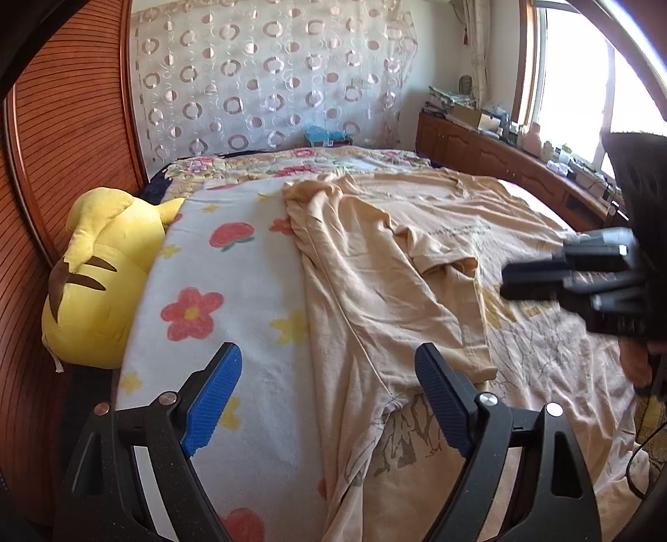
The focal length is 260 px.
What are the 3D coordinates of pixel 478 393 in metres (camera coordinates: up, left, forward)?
(-0.040, -0.053, 0.072)

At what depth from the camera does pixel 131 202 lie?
34.3cm

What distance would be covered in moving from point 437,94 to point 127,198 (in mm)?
2091

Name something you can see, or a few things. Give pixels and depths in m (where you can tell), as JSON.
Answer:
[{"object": "yellow plush toy", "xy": [100, 275]}, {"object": "patterned curtain", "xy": [271, 79], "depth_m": 1.377}, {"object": "wooden cabinet", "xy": [480, 146], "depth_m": 1.277}, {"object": "beige T-shirt", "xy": [417, 259], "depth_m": 0.216}, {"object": "slatted wooden wardrobe", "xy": [63, 125]}, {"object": "flowered bedspread", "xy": [234, 267], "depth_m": 0.210}]

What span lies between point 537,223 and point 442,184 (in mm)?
165

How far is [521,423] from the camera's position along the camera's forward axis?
56 millimetres

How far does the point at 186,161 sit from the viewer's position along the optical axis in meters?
1.033

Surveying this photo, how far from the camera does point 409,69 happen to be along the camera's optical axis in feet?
4.774

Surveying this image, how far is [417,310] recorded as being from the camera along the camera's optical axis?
172 mm

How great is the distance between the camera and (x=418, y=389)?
5.12 inches

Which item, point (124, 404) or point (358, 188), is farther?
point (358, 188)

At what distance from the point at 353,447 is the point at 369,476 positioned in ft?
0.068

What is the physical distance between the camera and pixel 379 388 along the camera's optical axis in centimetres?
12.8

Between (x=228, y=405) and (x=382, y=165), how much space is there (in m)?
1.244

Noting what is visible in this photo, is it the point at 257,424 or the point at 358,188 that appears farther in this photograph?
the point at 358,188

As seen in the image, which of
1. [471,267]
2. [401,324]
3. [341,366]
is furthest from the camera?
[471,267]

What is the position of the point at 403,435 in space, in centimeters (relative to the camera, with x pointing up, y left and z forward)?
(-8.2, -4.0, 11.3)

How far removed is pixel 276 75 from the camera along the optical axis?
1.361 m
